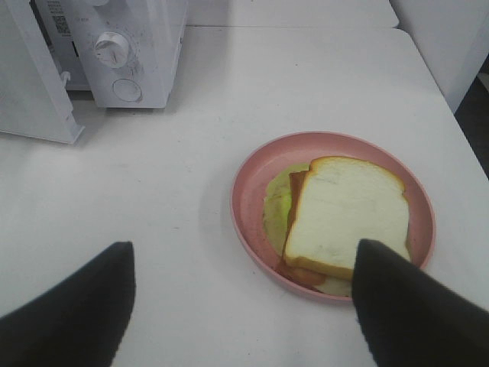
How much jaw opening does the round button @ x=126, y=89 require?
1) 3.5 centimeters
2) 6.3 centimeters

1) 3.5 centimeters

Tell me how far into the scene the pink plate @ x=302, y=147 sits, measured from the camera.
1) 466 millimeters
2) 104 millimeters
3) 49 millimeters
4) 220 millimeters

1) 466 millimeters

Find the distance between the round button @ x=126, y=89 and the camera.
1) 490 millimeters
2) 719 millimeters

1) 490 millimeters

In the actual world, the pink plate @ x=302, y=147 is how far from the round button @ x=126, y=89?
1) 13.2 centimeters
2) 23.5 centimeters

2) 23.5 centimeters

